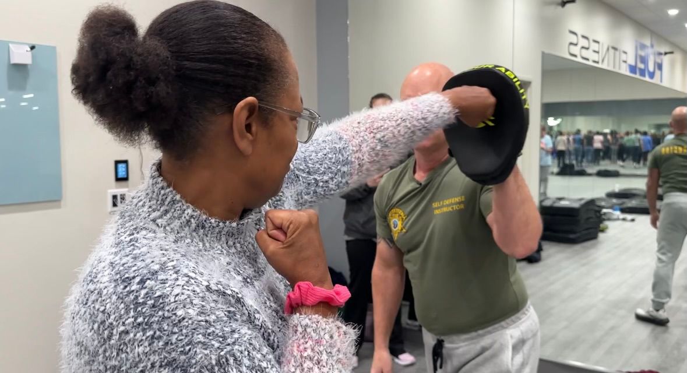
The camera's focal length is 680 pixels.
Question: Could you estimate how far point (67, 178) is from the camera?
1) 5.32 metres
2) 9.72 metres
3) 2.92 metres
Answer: 3)

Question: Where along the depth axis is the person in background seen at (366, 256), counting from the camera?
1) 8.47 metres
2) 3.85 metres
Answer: 2)

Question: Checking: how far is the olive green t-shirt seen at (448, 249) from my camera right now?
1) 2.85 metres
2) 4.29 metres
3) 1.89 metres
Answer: 3)

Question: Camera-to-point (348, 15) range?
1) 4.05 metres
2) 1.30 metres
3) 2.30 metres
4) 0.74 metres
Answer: 1)

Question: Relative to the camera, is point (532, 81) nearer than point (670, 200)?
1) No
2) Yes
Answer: 1)

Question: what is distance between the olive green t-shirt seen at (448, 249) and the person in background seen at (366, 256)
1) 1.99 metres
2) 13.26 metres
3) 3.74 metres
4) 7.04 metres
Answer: 1)

